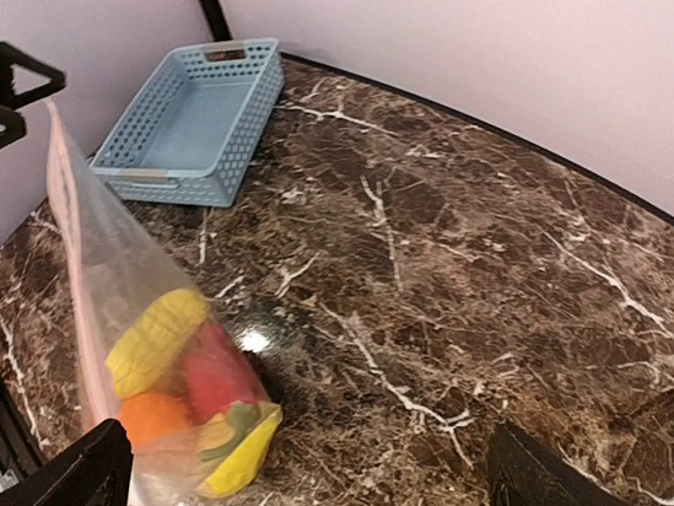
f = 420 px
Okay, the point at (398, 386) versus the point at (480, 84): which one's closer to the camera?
the point at (398, 386)
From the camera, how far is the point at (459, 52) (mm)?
521 mm
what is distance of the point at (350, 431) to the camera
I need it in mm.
377 mm
